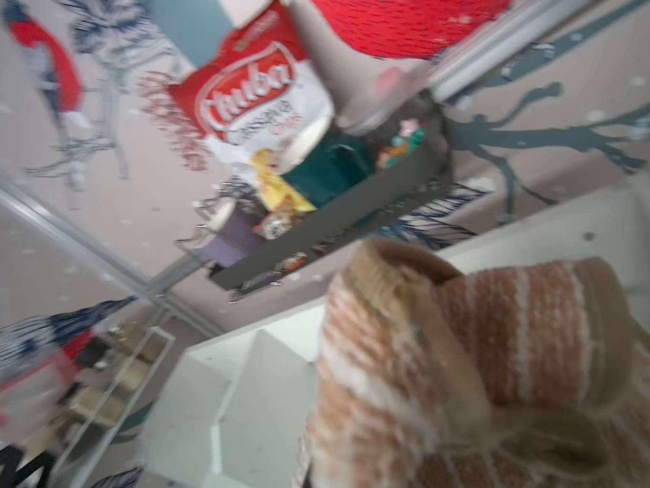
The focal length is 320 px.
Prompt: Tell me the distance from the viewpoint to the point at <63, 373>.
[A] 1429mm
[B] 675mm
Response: B

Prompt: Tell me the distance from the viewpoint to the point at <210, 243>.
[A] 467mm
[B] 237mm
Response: A

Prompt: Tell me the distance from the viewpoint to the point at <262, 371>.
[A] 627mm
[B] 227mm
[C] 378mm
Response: C

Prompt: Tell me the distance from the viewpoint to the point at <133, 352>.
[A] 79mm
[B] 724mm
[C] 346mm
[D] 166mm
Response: B

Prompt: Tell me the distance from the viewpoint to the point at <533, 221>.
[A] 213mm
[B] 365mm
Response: A

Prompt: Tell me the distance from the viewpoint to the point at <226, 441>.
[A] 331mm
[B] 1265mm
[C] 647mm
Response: A

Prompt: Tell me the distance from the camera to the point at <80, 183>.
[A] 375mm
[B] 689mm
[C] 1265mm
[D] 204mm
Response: B

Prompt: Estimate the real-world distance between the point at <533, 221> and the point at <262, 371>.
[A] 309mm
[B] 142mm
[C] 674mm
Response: A

